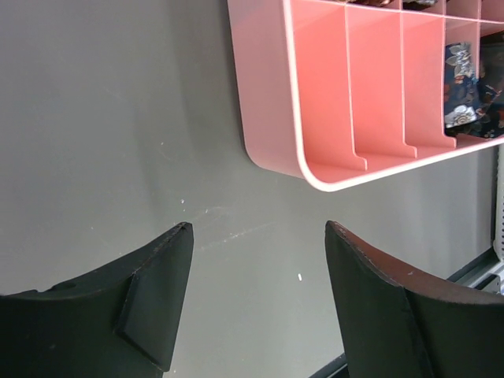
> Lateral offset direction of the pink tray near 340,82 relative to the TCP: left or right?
right
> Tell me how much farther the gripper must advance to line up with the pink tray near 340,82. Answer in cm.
12.0 cm
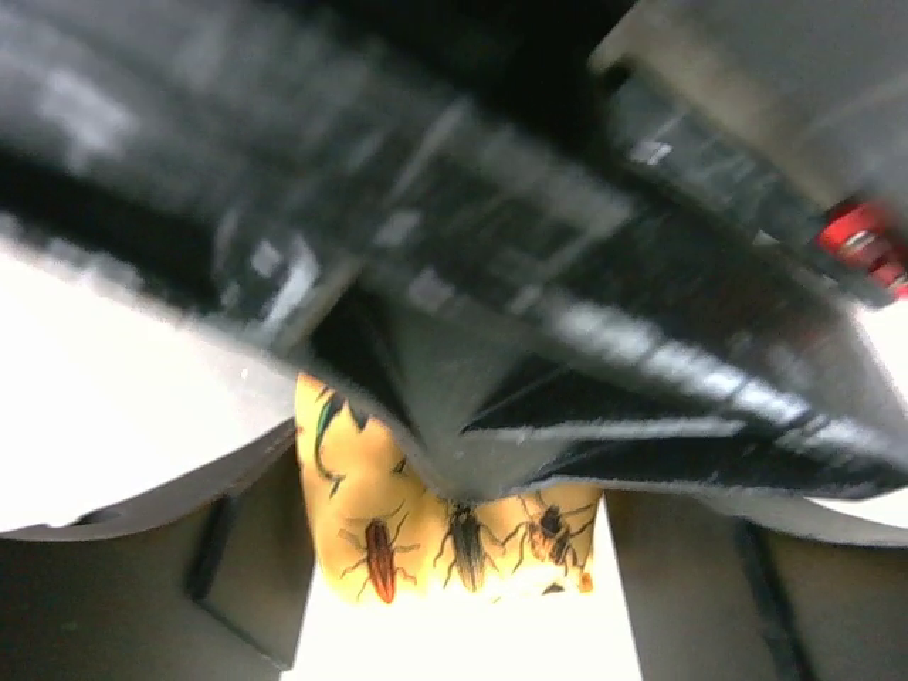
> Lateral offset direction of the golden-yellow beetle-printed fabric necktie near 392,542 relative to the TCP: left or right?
left
